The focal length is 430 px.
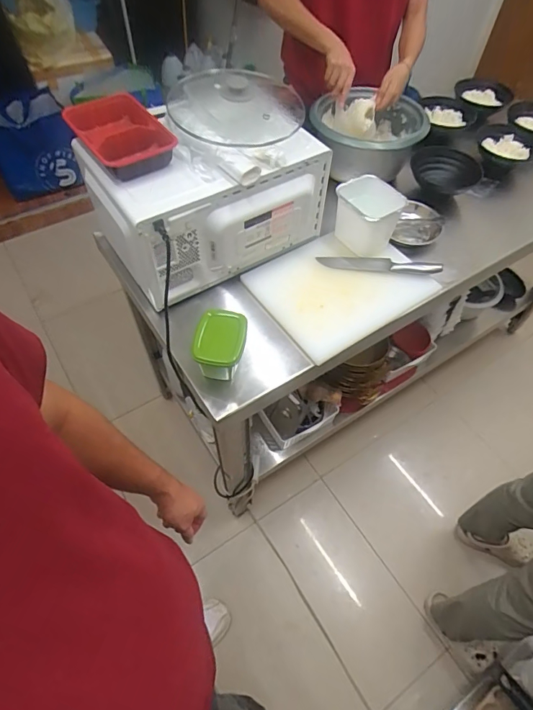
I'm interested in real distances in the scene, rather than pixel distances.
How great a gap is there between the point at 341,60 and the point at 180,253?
0.71 meters

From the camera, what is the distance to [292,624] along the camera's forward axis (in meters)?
1.25

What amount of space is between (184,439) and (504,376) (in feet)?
4.24

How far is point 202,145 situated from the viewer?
31.59 inches

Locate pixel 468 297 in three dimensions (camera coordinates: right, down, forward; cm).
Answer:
(69.2, -19.6, 148.2)

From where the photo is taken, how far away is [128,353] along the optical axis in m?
2.21

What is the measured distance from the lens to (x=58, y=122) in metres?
2.23

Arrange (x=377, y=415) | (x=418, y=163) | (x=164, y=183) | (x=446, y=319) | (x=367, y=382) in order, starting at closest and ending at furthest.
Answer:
(x=164, y=183) < (x=418, y=163) < (x=367, y=382) < (x=446, y=319) < (x=377, y=415)

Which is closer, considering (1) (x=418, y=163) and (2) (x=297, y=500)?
(1) (x=418, y=163)

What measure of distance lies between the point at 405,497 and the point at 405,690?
20.62 inches

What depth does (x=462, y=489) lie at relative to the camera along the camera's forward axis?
1452 mm

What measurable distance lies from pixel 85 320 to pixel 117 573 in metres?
2.09

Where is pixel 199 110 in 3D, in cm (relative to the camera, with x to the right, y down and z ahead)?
(-13.0, -47.8, 84.6)

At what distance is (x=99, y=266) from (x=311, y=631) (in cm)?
185.0

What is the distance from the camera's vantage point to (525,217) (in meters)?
1.11

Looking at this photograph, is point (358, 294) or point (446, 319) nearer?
point (358, 294)

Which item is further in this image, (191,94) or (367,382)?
(367,382)

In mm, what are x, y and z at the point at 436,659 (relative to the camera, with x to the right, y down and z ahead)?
(476, 850, 1210)

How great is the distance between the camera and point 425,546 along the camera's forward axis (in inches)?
54.16

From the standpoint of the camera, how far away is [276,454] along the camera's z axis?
132.8 cm

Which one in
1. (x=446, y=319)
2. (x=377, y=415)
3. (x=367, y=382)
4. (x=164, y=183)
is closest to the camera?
(x=164, y=183)

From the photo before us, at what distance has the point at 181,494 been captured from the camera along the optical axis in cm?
68.6

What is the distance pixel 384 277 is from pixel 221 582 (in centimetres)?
100.1
